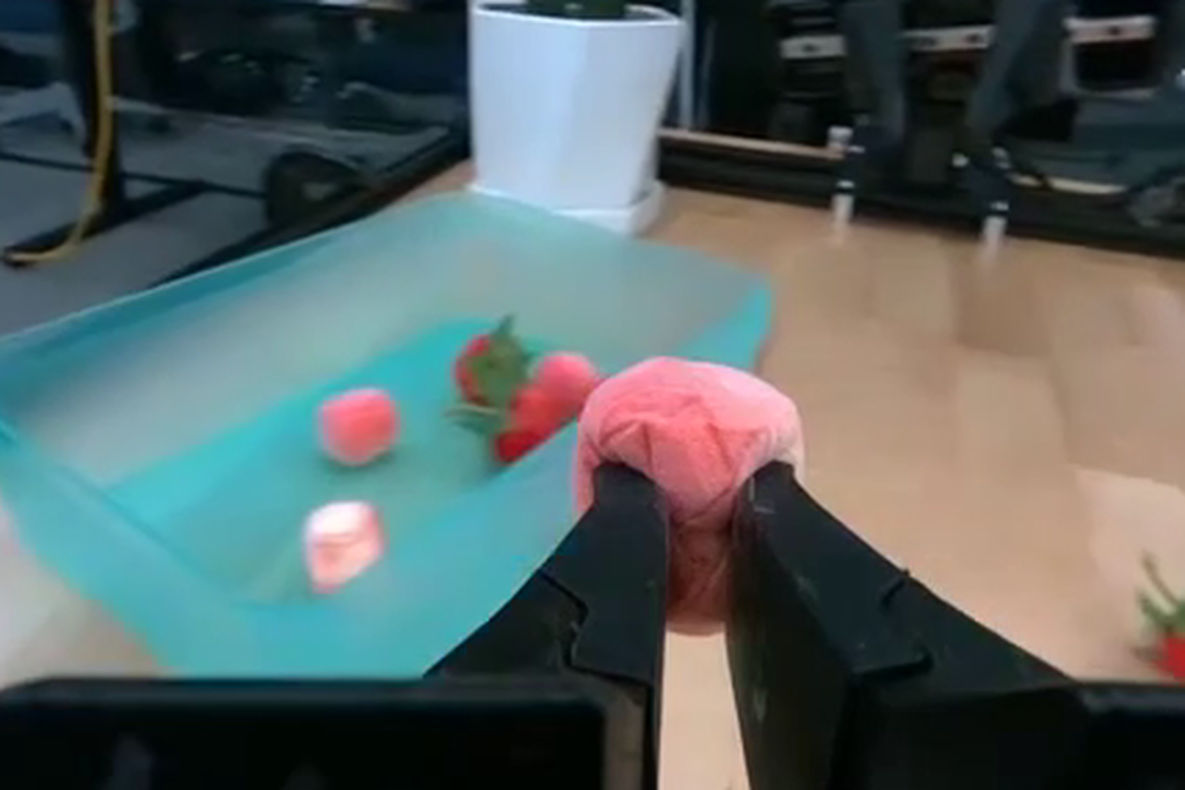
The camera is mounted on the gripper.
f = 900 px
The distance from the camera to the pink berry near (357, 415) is 14 in.
